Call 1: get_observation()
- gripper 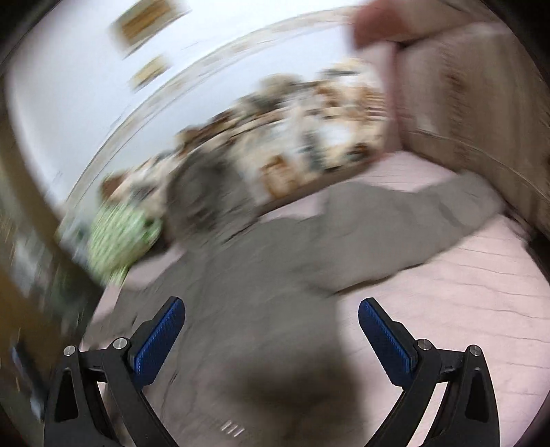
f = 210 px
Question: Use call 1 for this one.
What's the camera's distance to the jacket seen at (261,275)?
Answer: 37.9 centimetres

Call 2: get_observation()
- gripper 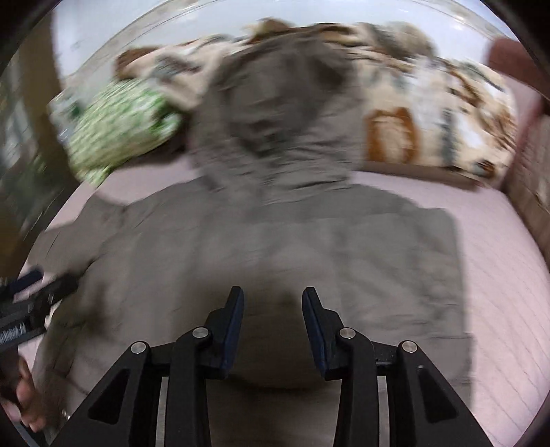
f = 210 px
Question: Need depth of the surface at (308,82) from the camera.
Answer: 25.0 centimetres

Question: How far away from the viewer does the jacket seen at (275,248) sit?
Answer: 22.2 centimetres

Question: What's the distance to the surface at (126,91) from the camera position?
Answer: 32.8 centimetres

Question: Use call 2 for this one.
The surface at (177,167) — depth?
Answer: 47.1 centimetres

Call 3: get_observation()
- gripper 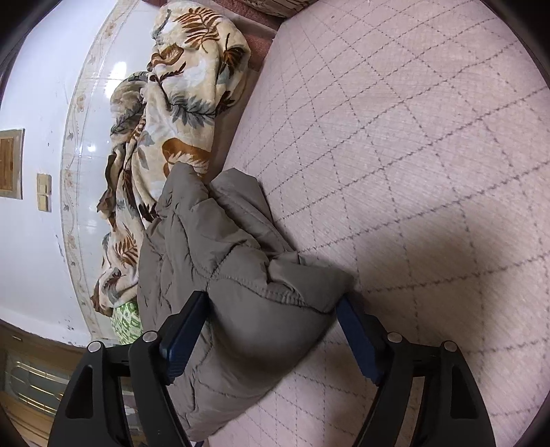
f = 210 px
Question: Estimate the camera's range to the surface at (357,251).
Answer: 11.8 centimetres

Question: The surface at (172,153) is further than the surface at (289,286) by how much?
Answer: 27.1 centimetres

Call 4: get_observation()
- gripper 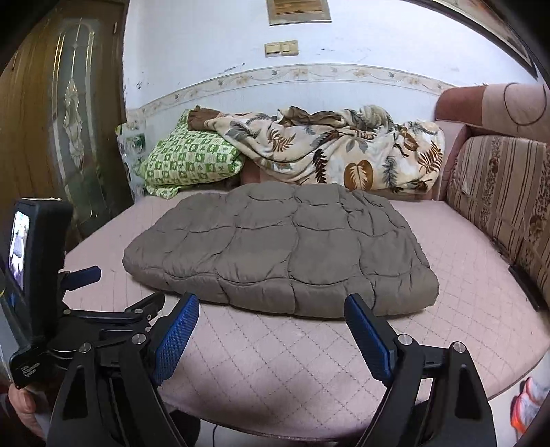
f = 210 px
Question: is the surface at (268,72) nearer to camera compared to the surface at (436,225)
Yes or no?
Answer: no

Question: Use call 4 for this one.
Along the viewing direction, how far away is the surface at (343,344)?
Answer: 23.6 centimetres

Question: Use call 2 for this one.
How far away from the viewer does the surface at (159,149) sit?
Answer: 50.2 centimetres

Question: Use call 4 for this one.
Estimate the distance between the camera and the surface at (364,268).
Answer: 25.5 centimetres

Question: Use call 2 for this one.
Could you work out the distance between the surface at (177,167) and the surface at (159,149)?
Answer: 11.3 centimetres

